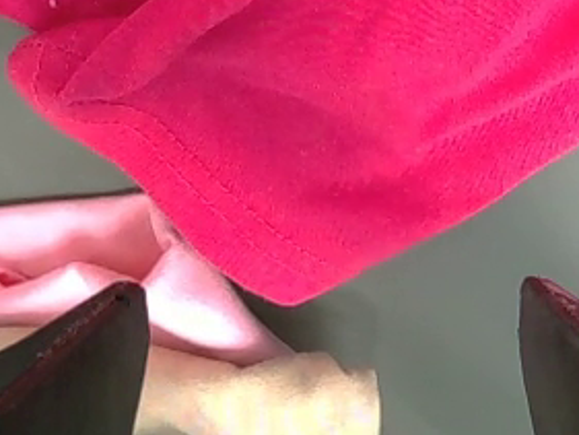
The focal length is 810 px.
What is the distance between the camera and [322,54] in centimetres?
16.9

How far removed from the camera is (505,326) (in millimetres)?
253

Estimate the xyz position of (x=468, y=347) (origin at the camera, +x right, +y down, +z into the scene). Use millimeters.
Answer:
(59, 43, 264)

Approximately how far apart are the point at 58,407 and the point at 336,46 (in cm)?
9.5

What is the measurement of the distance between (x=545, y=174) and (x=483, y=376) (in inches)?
3.72

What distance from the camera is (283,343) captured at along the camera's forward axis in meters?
0.26

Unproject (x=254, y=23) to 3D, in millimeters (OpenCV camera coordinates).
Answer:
(-7, -40, 166)

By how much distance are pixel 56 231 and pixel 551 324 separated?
0.17 meters

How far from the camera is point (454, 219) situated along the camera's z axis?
20.6 cm

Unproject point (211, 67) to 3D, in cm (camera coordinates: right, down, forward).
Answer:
(-1.7, -3.3, 17.6)

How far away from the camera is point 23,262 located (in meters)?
0.26

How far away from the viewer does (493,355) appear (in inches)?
10.43

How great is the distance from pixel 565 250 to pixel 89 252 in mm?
140

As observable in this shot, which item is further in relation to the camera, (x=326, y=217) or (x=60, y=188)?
(x=60, y=188)

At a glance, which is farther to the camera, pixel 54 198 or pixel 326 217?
pixel 54 198

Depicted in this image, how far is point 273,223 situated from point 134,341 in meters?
0.07

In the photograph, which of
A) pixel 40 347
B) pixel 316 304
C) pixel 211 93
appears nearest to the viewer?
pixel 40 347

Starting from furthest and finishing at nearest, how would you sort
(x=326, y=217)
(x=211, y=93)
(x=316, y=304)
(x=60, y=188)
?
1. (x=316, y=304)
2. (x=60, y=188)
3. (x=326, y=217)
4. (x=211, y=93)

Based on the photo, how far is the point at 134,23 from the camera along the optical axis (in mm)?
166

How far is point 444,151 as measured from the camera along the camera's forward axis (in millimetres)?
194

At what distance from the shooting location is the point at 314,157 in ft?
0.63

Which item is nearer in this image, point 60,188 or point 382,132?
point 382,132

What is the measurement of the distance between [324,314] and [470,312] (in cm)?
4.7
